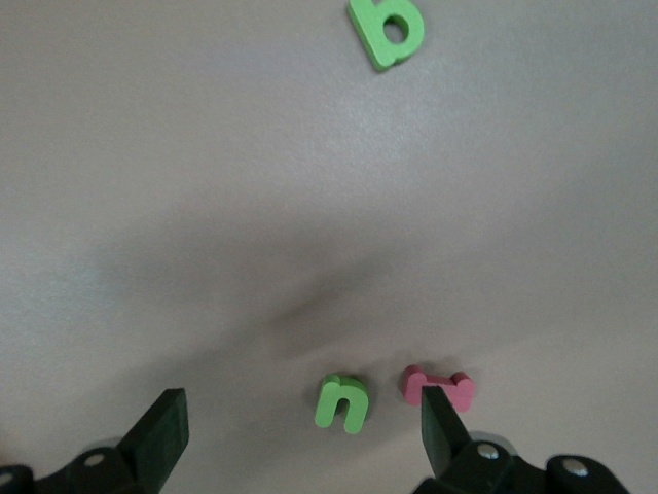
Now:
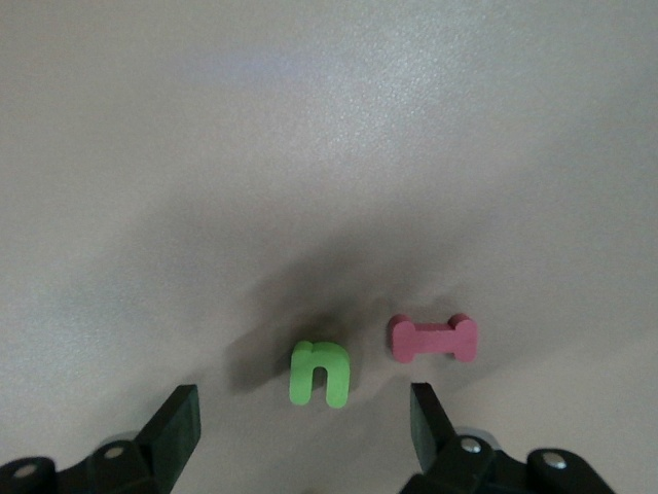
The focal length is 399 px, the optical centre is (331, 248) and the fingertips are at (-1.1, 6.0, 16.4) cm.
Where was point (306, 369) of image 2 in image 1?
[332, 398]
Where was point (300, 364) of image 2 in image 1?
[329, 394]
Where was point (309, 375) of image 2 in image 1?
[335, 404]
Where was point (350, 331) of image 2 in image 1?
[371, 374]
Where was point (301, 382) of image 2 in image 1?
[327, 408]
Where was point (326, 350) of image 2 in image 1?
[351, 385]
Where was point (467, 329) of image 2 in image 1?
[466, 387]
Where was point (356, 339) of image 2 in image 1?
[375, 381]
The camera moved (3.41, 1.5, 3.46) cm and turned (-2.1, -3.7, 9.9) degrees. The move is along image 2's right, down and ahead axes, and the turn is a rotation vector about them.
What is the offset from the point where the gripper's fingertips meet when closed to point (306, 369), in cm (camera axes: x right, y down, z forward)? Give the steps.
Match in image 1: (332, 398)
Lens distortion: small
With the camera's turn undone = (332, 398) rotated by (2.1, 3.7, -9.9) degrees = (382, 378)
Parallax in x = 382 - 306 = 76 px
Pixels from centre = 382 - 331 = 51 px
Depth = (focal length · move right - pixels from centre · move ahead) / parallax = (399 · 3.41 - 51 · 3.46) / 76 = (1360.59 - 176.46) / 76 = 1184.13 / 76 = 15.6 cm
Right of the camera = (x - centre x) · depth / focal length = (306 - 331) · 15.6 / 399 = -1.0 cm
Down from the camera = (y - centre y) · depth / focal length = (369 - 248) · 15.6 / 399 = 4.7 cm
Offset = (right, down, depth) - fingertips = (-1.0, 4.7, 15.6) - (-1.1, 6.0, 16.4) = (0.1, -1.3, -0.8) cm
Between the fingers? maybe
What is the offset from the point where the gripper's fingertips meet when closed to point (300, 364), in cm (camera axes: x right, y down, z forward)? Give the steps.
Match in image 1: (329, 394)
Lens distortion: small
With the camera's turn undone = (329, 394) rotated by (2.1, 3.7, -9.9) degrees = (378, 374)
Parallax in x = 378 - 300 = 78 px
Pixels from centre = 378 - 331 = 47 px
Depth = (focal length · move right - pixels from centre · move ahead) / parallax = (399 · 3.41 - 47 · 3.46) / 78 = (1360.59 - 162.62) / 78 = 1197.97 / 78 = 15.4 cm
Right of the camera = (x - centre x) · depth / focal length = (300 - 331) · 15.4 / 399 = -1.2 cm
Down from the camera = (y - centre y) · depth / focal length = (364 - 248) · 15.4 / 399 = 4.5 cm
Offset = (right, down, depth) - fingertips = (-1.2, 4.5, 15.4) - (-1.1, 6.0, 16.4) = (-0.1, -1.5, -1.0) cm
Between the fingers? maybe
